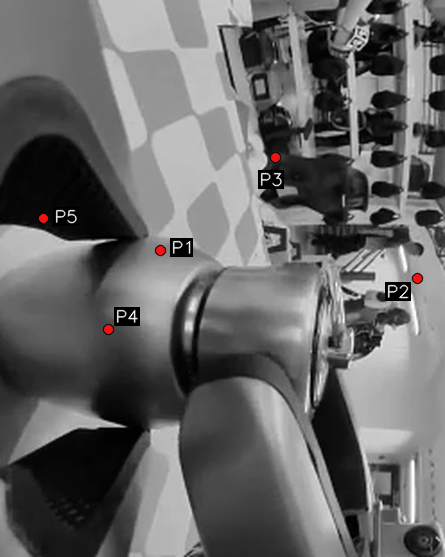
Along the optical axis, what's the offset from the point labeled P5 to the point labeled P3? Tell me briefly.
by 167.7 cm
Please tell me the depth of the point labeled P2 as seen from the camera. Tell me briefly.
Looks like 482.5 cm.
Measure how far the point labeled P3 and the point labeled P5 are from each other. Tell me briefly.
That's roughly 190.2 cm.
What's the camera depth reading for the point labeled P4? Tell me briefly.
Around 8.7 cm.
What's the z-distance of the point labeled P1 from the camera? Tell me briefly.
Somewhere near 10.3 cm.
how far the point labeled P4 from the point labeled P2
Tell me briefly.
Around 627.4 cm, point to point.
